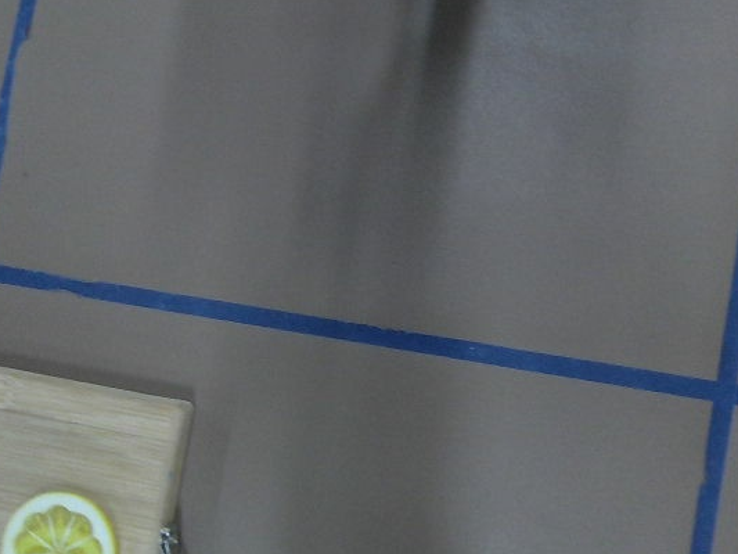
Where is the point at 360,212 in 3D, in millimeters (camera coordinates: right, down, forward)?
(-4, -33, 329)

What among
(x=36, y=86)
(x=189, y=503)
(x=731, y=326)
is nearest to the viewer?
(x=731, y=326)

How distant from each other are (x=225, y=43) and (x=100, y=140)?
0.281 feet

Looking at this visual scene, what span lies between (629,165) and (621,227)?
3.1cm

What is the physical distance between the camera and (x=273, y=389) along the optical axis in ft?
1.078

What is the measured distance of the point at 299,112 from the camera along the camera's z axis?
13.25 inches

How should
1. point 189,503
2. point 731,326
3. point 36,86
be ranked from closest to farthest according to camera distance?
point 731,326, point 189,503, point 36,86

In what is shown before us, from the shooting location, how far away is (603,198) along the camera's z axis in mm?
313

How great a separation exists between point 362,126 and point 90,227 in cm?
15.5

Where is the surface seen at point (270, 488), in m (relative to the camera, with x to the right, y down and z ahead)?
(-0.050, 0.107, 0.325)

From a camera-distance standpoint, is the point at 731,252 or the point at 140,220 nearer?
the point at 731,252

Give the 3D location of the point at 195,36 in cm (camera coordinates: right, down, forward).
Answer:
(-9.3, -13.0, 34.7)

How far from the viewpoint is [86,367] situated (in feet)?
1.121

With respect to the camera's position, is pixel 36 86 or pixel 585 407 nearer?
pixel 585 407

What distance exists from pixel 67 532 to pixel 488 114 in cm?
29.2

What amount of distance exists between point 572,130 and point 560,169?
0.067 ft

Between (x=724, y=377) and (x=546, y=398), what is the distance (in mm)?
84

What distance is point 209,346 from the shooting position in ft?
1.097

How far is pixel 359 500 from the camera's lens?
32.0 cm

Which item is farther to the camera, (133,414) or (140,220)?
(140,220)

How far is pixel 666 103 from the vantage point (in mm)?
313

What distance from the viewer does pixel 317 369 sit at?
0.326 m

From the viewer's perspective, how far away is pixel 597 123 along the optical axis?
31.6cm
